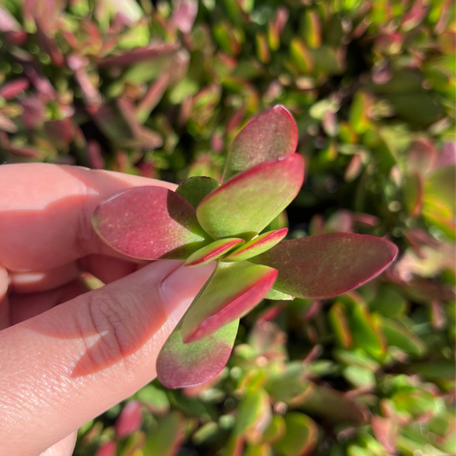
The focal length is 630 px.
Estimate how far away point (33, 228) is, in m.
0.18
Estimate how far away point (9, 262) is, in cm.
18.0
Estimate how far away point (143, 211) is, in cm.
12.0
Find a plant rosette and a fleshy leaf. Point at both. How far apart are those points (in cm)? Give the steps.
Plant rosette: pixel (236, 244), depth: about 12.4 cm
Fleshy leaf: pixel (328, 263), depth: about 12.4 cm
Difference across the image: about 1.8 cm
Depth difference = 12.4 - 12.4 = 0.0 cm
Distance = sqrt(difference across the image^2 + depth difference^2) = sqrt(1.8^2 + 0.0^2) = 1.8 cm
